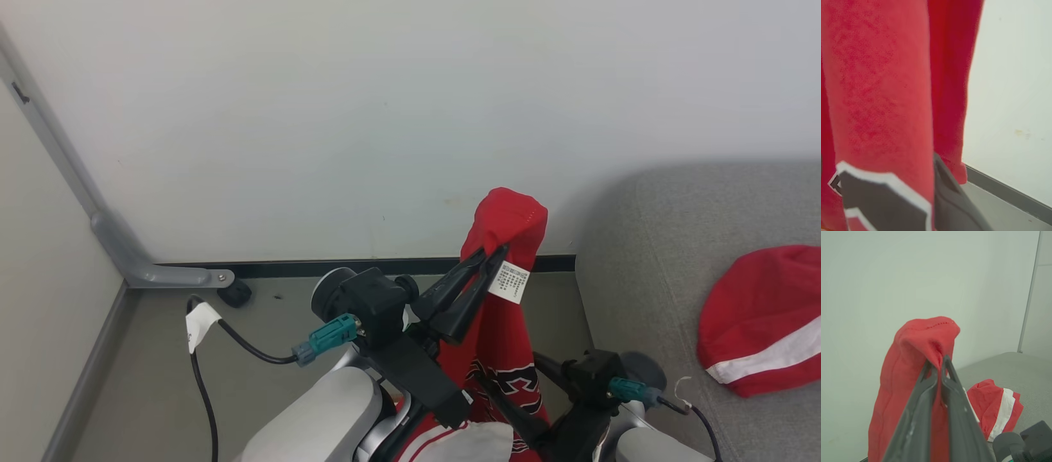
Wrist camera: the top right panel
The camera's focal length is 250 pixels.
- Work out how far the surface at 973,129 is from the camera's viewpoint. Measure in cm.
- Somewhere near 66.4 centimeters.
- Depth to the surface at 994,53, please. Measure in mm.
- Around 568 millimeters.
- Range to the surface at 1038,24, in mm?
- 507 millimeters, roughly.
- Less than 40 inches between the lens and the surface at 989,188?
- Yes
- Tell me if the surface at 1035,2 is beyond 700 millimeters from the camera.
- No
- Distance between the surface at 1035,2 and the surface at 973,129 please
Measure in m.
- Estimated: 0.290 meters.
